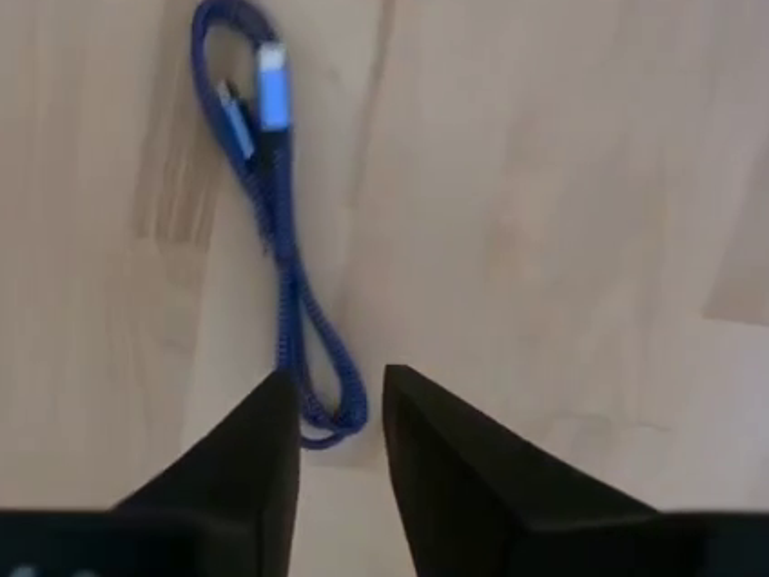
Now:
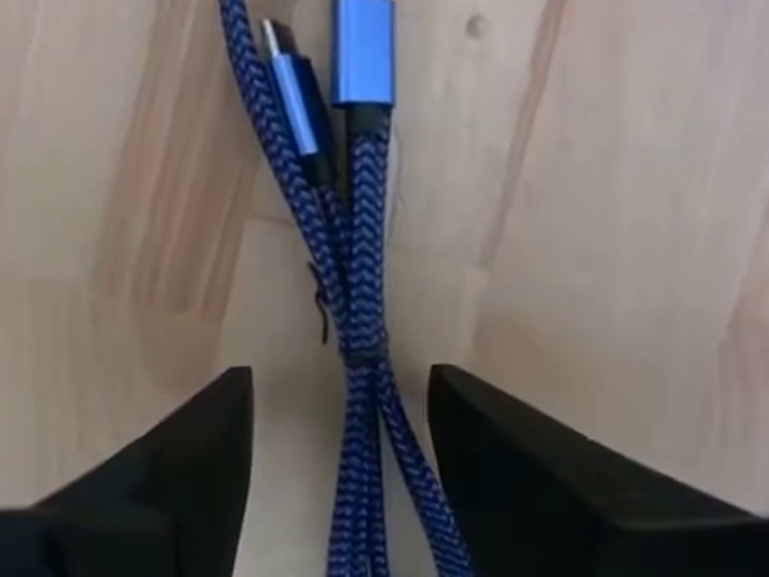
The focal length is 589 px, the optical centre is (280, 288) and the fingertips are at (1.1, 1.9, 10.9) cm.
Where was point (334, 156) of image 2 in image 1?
[264, 156]
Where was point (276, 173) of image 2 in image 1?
[232, 164]
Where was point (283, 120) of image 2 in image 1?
[233, 139]
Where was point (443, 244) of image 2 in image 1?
[326, 193]
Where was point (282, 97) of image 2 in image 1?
[232, 127]
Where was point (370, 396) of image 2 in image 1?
[292, 281]
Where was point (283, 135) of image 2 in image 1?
[234, 146]
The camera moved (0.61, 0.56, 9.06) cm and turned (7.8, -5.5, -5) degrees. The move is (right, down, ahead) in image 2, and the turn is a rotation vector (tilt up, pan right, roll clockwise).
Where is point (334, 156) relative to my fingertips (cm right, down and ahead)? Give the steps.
Match in image 1: (264, 156)
Lens distortion: small
Corrected for the turn = (264, 156) rotated by (-7.8, 5.5, 5) degrees = (328, 239)
Parallax in y = 239 - 156 = 83 px
Pixels from centre = 239 - 288 = -49 px
Depth = (focal length * move down - pixels from centre * move ahead) / parallax = (589 * 0.56 - (-49) * 9.06) / 83 = (329.84 - (-443.94)) / 83 = 773.78 / 83 = 9.3 cm
Right of the camera = (x - centre x) * depth / focal length = (334 - 280) * 9.3 / 589 = 0.9 cm
Down from the camera = (y - centre y) * depth / focal length = (156 - 288) * 9.3 / 589 = -2.1 cm
Offset = (right, down, depth) - fingertips = (0.9, -2.1, 9.3) - (1.1, 1.9, 10.9) = (-0.2, -4.0, -1.6) cm
Would closing now pinch that exact spot? no
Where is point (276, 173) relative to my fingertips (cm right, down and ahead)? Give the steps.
Match in image 1: (232, 164)
Lens distortion: small
Corrected for the turn = (232, 164) rotated by (-7.8, 5.5, 5) degrees = (296, 245)
Parallax in y = 245 - 173 = 72 px
Pixels from centre = 245 - 288 = -43 px
Depth = (focal length * move down - pixels from centre * move ahead) / parallax = (589 * 0.56 - (-43) * 9.06) / 72 = (329.84 - (-389.58)) / 72 = 719.42 / 72 = 10.0 cm
Right of the camera = (x - centre x) * depth / focal length = (276 - 280) * 10.0 / 589 = -0.1 cm
Down from the camera = (y - centre y) * depth / focal length = (173 - 288) * 10.0 / 589 = -2.0 cm
Offset = (right, down, depth) - fingertips = (-0.1, -2.0, 10.0) - (1.1, 1.9, 10.9) = (-1.2, -3.9, -0.9) cm
Would closing now pinch that exact spot? no
